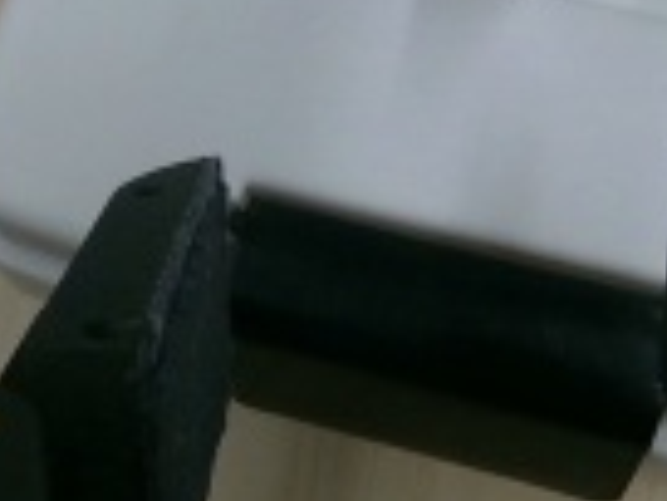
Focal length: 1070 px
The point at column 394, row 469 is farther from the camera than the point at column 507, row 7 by 4.8 in.
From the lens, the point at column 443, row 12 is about 6.8 in away.
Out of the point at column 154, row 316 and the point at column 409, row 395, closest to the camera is the point at column 154, row 316.
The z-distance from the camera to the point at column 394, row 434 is 7.1 in.
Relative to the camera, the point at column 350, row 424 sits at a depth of 7.2 in.
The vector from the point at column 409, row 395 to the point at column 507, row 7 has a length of 2.6 in.
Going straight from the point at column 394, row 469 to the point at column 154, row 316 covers 8.9 in.
